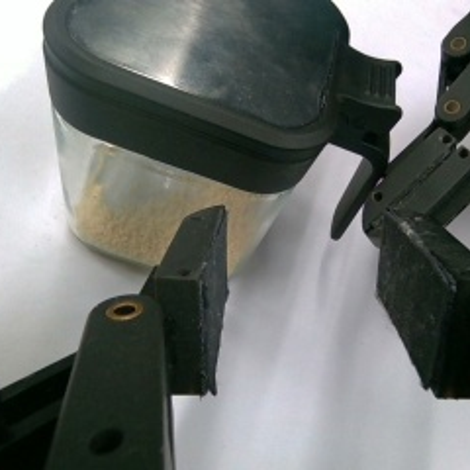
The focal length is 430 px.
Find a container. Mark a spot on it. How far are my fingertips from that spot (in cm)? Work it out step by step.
Where the fingertips would meet: at (300, 242), depth ≈ 11.2 cm
Container: at (208, 91), depth ≈ 10.5 cm
Ahead = object depth − fingertip depth = 10.5 − 11.2 = -0.7 cm
Right of the fingertips ≈ -2.3 cm
Down from the fingertips ≈ -3.8 cm
Distance = √(ahead² + right² + down²) = √((-0.7)² + (-2.3)² + (-3.8)²) = 4.5 cm
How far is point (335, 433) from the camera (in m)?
0.16
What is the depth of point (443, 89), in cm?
14.8
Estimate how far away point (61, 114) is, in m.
0.11
